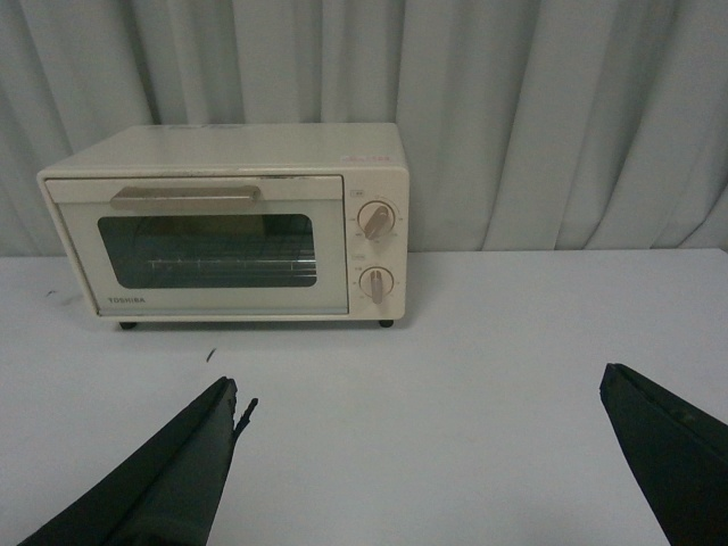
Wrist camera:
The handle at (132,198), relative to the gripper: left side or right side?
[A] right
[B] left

B

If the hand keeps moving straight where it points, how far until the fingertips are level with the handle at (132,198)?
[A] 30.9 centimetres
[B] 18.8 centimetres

A

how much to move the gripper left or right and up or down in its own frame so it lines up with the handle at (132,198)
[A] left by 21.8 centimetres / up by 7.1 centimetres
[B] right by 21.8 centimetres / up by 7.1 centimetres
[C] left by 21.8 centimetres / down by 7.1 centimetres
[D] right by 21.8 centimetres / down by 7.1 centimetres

C

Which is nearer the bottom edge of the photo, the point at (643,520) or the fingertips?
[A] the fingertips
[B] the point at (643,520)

B

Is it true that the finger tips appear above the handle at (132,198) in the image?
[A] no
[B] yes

A

